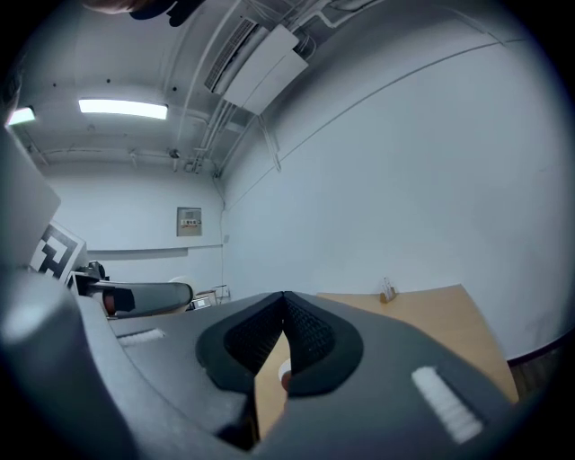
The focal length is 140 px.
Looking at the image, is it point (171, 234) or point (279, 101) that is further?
point (171, 234)

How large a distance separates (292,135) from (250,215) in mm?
1076

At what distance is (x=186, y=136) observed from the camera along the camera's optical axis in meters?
1.531

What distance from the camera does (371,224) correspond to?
2.491 feet

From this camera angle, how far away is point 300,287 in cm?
115.2

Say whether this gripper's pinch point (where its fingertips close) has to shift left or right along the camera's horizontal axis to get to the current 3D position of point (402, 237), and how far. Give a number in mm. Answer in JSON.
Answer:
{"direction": "right", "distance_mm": 657}

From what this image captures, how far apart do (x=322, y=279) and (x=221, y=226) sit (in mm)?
2042

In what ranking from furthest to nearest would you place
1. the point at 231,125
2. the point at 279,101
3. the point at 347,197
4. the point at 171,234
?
the point at 171,234 → the point at 231,125 → the point at 279,101 → the point at 347,197

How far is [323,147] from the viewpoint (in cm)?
98.2

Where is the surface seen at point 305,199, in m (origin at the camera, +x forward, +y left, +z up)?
(1.116, -0.154, 0.229)

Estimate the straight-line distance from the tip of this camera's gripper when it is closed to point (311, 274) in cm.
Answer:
104.6

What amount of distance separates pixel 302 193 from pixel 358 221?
52.9cm

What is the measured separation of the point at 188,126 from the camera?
1.397 m

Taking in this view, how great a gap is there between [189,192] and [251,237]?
1492mm

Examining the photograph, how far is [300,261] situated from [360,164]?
88.3 cm

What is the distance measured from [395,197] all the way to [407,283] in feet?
1.646

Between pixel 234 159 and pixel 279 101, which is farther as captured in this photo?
pixel 234 159

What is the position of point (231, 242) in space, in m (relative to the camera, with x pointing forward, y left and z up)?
(2.177, 0.943, -0.250)

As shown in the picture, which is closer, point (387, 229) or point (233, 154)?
point (387, 229)

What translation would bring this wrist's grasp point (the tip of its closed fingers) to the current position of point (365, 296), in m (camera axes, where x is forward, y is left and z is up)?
(0.633, -0.500, -0.384)

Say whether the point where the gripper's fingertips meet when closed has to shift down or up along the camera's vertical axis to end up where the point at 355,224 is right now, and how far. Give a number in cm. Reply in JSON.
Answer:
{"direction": "up", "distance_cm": 7.3}

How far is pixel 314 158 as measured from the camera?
104.3cm

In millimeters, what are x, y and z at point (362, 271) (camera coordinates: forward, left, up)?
(790, -485, -288)

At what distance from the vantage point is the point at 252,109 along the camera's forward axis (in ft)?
3.963

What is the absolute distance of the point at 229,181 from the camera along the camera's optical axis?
7.396 ft

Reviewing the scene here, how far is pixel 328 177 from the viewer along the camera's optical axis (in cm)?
96.7

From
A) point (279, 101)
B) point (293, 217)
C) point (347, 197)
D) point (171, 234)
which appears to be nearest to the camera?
point (347, 197)
